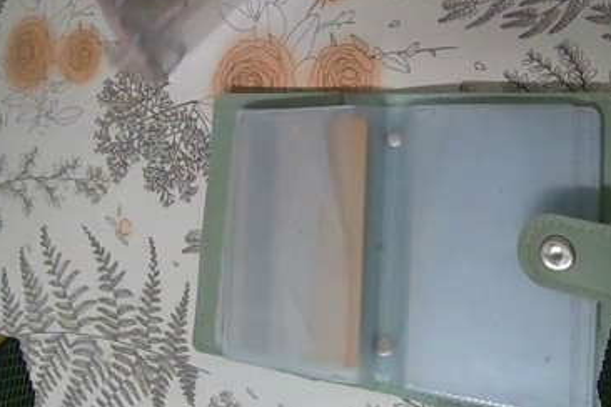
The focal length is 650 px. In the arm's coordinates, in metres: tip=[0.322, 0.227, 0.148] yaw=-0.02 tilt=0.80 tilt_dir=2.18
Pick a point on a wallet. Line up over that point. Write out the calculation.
Wallet: pixel (486, 247)
Where the gripper would land: (521, 288)
Gap right in the picture ≈ -0.010 m
Gap up in the picture ≈ 0.012 m
Picture right, in the arm's axes = (cos(yaw), sin(yaw)) = (cos(-0.02), sin(-0.02)) = (1.000, -0.020)
Picture up, in the arm's axes = (-sin(yaw), cos(yaw)) = (0.020, 1.000)
Move = gap right × picture right + gap up × picture up = -0.010 × (1.000, -0.020) + 0.012 × (0.020, 1.000) = (-0.010, 0.012) m
New position = tip + move = (0.322, 0.227) + (-0.010, 0.012) = (0.312, 0.239) m
Length of the move = √((-0.010)² + 0.012²) = 0.016 m
Lined up before moving (within 0.02 m)? 0.016 < 0.02, so yes
